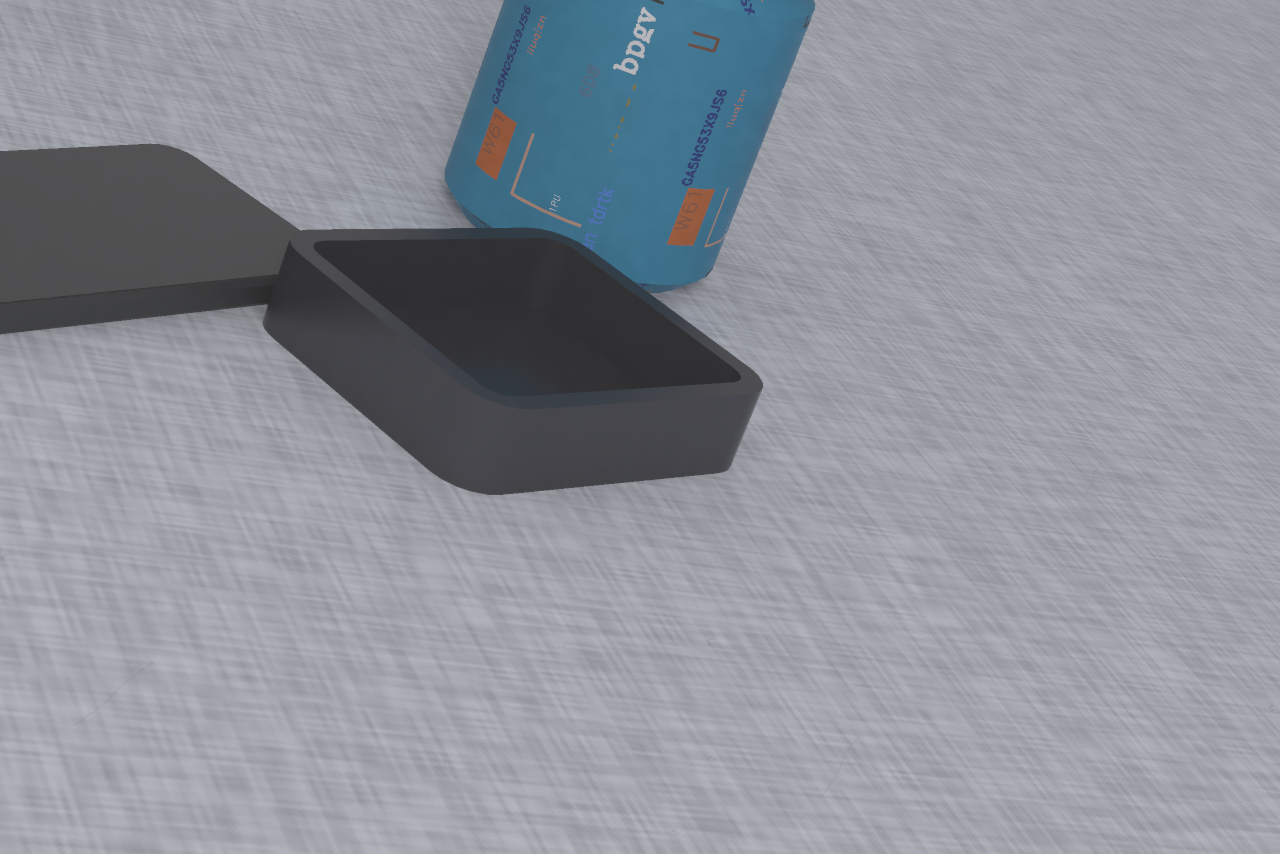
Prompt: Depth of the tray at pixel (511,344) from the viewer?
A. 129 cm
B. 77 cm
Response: B.

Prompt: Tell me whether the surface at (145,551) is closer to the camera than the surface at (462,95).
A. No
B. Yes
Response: B.

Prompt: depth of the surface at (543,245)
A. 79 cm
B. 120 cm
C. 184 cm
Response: A.

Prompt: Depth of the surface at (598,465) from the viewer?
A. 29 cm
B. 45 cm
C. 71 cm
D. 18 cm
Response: C.

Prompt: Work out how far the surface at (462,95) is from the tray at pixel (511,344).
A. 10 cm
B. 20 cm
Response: B.

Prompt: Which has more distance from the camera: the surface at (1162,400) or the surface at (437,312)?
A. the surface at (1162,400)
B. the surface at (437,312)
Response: A.

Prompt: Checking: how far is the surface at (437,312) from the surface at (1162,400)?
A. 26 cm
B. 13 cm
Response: A.

